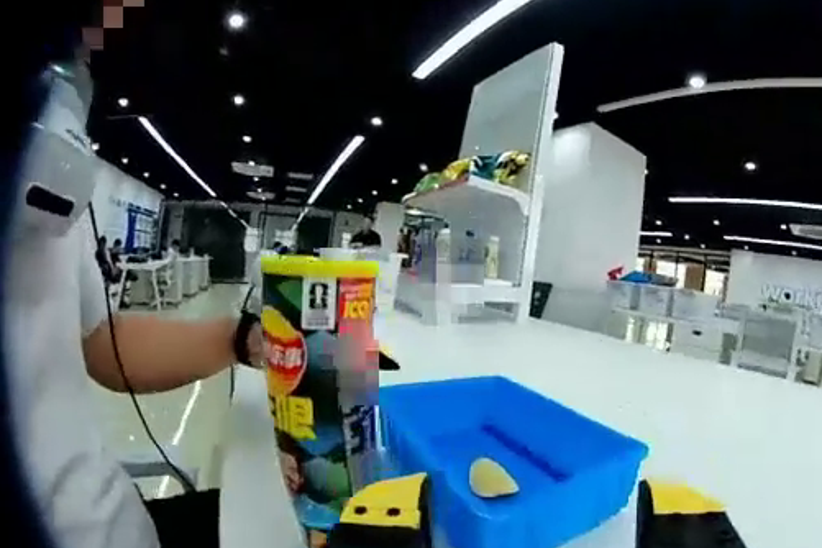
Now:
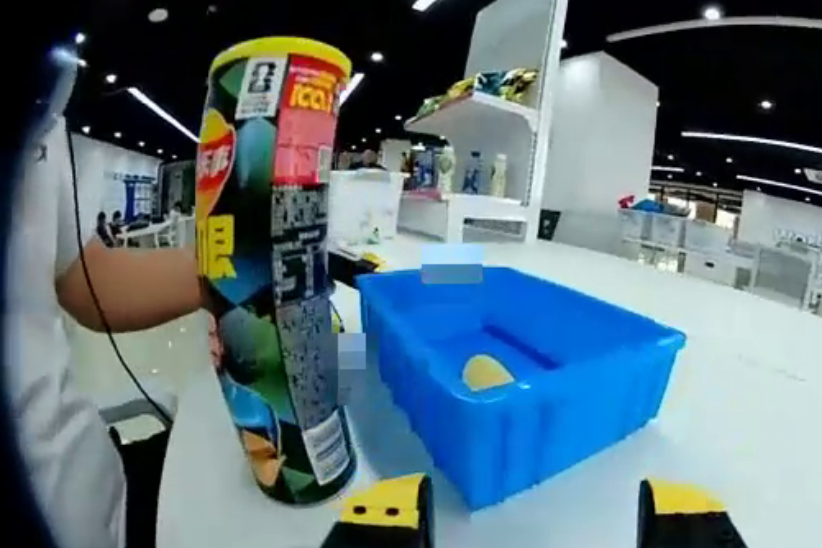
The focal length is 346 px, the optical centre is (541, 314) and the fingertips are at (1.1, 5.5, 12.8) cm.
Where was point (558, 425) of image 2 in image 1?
[549, 523]
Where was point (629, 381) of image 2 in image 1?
[597, 488]
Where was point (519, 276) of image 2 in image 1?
[512, 386]
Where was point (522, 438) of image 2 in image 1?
[521, 534]
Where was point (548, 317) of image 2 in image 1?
[536, 423]
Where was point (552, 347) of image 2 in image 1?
[543, 449]
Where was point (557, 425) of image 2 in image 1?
[547, 523]
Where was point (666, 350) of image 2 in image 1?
[634, 458]
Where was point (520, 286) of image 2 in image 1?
[514, 394]
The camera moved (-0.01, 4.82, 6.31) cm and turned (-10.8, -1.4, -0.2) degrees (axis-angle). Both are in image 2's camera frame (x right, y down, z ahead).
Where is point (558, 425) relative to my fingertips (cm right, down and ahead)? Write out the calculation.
Match in image 1: (549, 523)
Lens distortion: too large to triangulate
Depth ≈ 16.0 cm
Right of the camera ≈ 0.8 cm
Down from the camera ≈ 5.4 cm
From the fingertips = (right, down, depth) - fingertips = (0.8, 5.4, 16.0) - (1.1, 5.5, 12.8) = (-0.3, -0.1, 3.2) cm
Between the fingers? no
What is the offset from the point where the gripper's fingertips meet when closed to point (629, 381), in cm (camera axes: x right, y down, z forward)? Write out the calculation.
Match in image 1: (597, 488)
Lens distortion: too large to triangulate
Depth ≈ 18.6 cm
Right of the camera ≈ 4.9 cm
Down from the camera ≈ 3.7 cm
From the fingertips = (right, down, depth) - fingertips = (4.9, 3.7, 18.6) - (1.1, 5.5, 12.8) = (3.8, -1.8, 5.8) cm
Between the fingers? no
